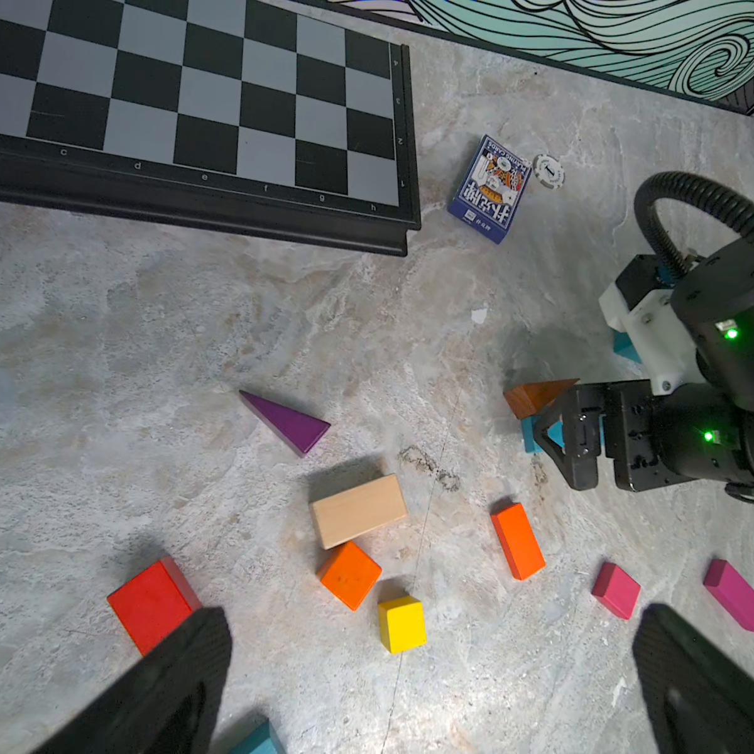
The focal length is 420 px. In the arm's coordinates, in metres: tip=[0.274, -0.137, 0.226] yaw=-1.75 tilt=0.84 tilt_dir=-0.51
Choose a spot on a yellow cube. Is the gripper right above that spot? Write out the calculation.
Yellow cube: pixel (403, 622)
Going straight down, the gripper lands at: (327, 563)
Gap right in the picture ≈ 0.051 m
Gap up in the picture ≈ -0.035 m
Picture right, in the arm's axes = (cos(yaw), sin(yaw)) = (cos(-1.75), sin(-1.75)) = (-0.178, -0.984)
Picture up, in the arm's axes = (-sin(yaw), cos(yaw)) = (0.984, -0.178)
Move = gap right × picture right + gap up × picture up = 0.051 × (-0.178, -0.984) + (-0.035) × (0.984, -0.178) = (-0.044, -0.044) m
Target = tip + move = (0.274, -0.137) + (-0.044, -0.044) = (0.230, -0.181) m
Distance to move = √((-0.044)² + (-0.044)²) = 0.062 m
Lined up (within 0.02 m)? 0.062 ≥ 0.02, so no
